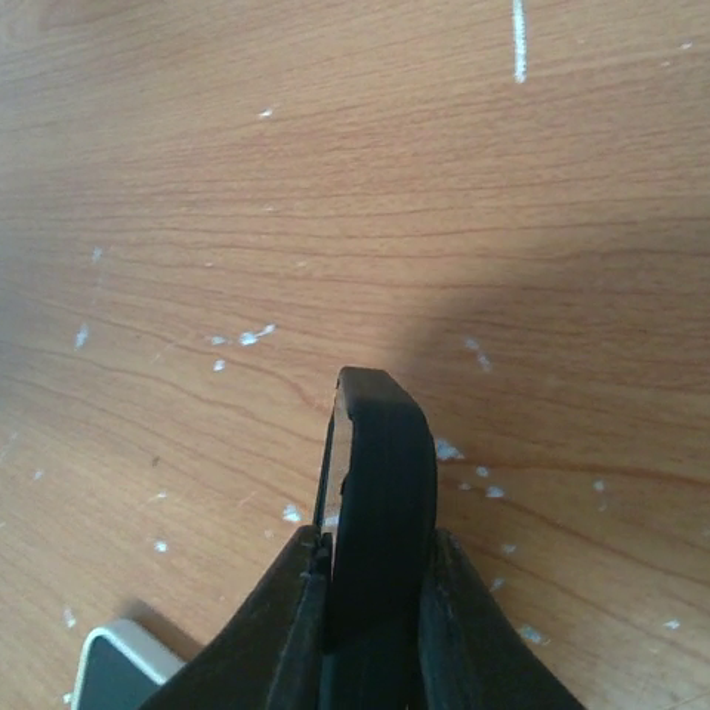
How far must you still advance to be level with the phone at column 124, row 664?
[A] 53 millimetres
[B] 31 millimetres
A
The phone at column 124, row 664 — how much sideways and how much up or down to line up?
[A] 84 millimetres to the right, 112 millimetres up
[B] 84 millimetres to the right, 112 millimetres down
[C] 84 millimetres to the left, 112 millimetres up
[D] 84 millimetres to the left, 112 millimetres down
D
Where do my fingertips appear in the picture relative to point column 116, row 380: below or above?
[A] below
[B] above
A
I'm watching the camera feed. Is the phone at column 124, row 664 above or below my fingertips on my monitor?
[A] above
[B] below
B
